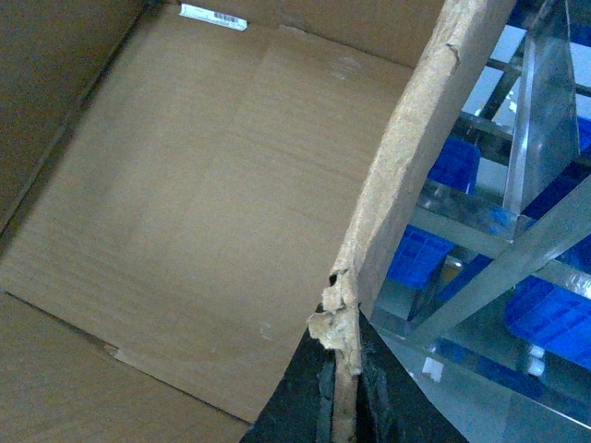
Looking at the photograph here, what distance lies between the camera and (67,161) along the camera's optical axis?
312mm

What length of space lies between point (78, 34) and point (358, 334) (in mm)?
347

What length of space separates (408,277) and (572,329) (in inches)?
11.13

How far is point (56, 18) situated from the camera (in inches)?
11.06

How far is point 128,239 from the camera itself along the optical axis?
289mm

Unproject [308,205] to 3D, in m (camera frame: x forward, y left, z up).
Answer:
(0.284, -0.005, 0.019)

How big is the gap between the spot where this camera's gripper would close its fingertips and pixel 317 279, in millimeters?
170

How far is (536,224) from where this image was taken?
32.8 centimetres

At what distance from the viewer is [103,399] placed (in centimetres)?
20.5

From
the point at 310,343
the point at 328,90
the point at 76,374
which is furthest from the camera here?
the point at 328,90

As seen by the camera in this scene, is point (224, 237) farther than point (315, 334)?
Yes

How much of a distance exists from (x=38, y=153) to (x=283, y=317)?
0.799ft

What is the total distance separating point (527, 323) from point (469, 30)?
712 mm

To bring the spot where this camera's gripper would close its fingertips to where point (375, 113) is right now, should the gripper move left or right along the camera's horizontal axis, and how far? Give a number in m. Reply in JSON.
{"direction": "right", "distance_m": 0.051}

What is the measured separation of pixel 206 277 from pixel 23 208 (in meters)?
0.167

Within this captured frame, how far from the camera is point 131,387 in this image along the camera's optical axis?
23.2 cm

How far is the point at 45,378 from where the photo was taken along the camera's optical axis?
201 millimetres

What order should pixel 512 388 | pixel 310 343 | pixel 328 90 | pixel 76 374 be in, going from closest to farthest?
pixel 310 343 → pixel 76 374 → pixel 328 90 → pixel 512 388

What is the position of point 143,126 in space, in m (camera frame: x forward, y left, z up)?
(0.317, 0.136, 0.089)

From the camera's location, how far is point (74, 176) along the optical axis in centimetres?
30.8

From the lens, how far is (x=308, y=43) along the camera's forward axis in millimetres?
321

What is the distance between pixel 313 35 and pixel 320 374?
320 millimetres

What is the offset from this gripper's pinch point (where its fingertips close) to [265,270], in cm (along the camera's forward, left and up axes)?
(17.2, 3.6, -0.7)

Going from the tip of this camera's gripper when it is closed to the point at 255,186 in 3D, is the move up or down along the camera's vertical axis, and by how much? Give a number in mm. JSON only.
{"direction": "up", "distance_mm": 57}

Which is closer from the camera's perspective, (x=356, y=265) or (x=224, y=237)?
(x=356, y=265)

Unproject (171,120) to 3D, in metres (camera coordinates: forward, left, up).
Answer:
(0.316, 0.112, 0.094)
